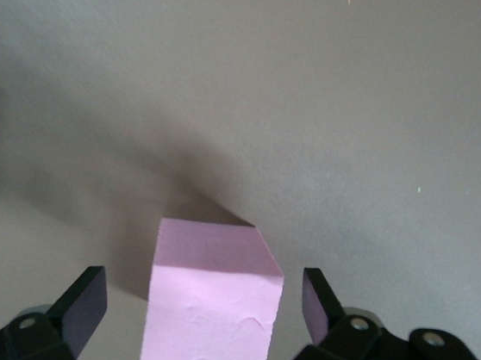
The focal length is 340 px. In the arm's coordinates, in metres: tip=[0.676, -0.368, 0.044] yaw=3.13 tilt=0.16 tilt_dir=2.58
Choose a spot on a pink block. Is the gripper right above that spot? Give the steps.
Pink block: at (217, 282)
Spot straight below the gripper: (204, 286)
Error right in the picture ~ 0.005 m
Error up in the picture ~ 0.009 m
Picture right, in the arm's axes = (cos(yaw), sin(yaw)) = (cos(3.13), sin(3.13)) = (-1.000, 0.012)
Picture up, in the arm's axes = (-sin(yaw), cos(yaw)) = (-0.012, -1.000)
Move = error right * picture right + error up * picture up = 0.005 * (-1.000, 0.012) + 0.009 * (-0.012, -1.000) = (-0.005, -0.009) m
Target = tip + move = (0.676, -0.368) + (-0.005, -0.009) = (0.671, -0.377) m
Length of the move = sqrt((-0.005)**2 + (-0.009)**2) = 0.010 m
Lined up (within 0.02 m)? 0.010 < 0.02, so yes
